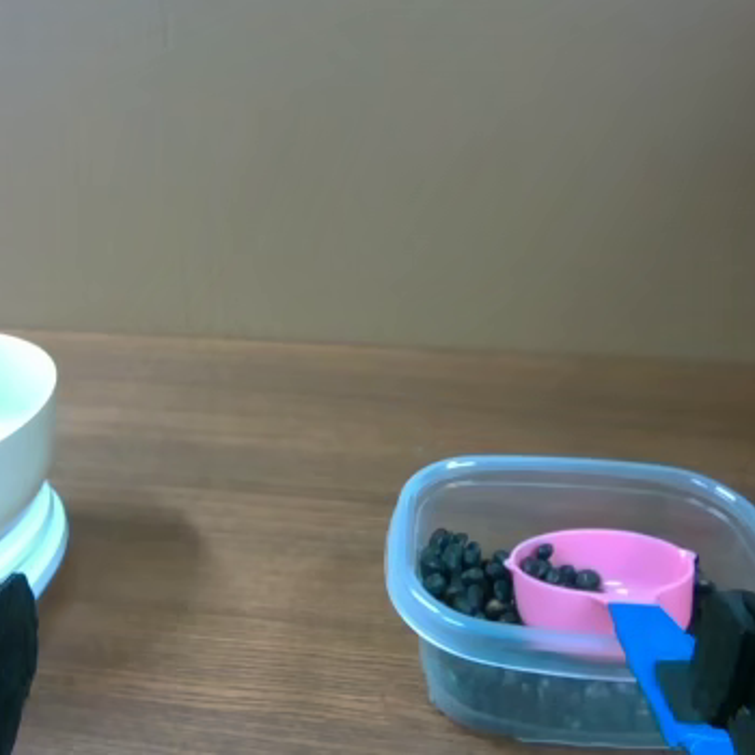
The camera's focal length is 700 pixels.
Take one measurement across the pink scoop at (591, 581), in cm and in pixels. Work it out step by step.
Physical span ≈ 7.3 cm
Opposite edges: (511, 576), (694, 588)
Span in the image = sqrt((694 - 511)^2 + (588 - 576)^2) = 183 px
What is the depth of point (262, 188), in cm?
59.0
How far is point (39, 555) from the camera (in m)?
0.343
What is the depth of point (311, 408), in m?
0.529
